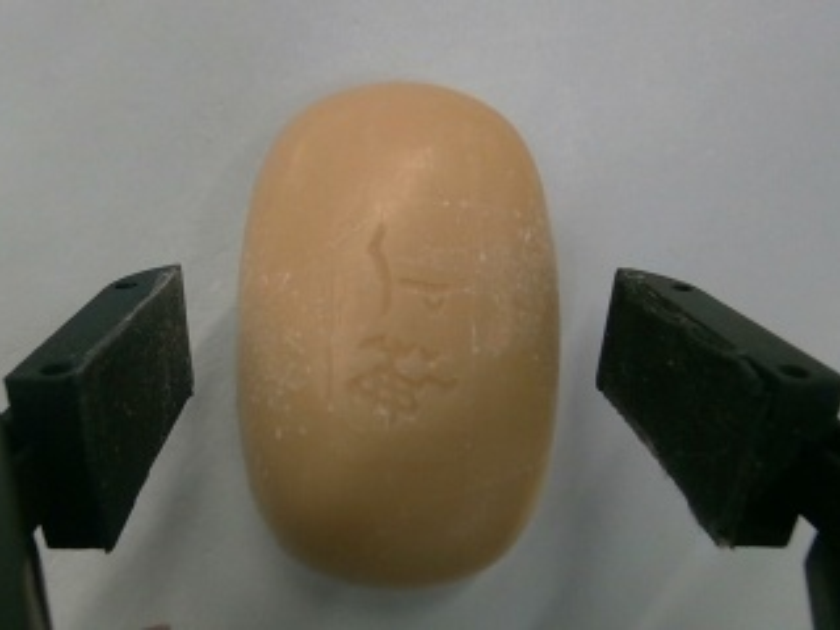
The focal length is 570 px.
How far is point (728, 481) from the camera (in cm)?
7.5
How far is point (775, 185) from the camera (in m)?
0.13
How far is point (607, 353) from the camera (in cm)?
10.2
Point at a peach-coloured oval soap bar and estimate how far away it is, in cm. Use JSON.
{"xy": [400, 269], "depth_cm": 9.6}
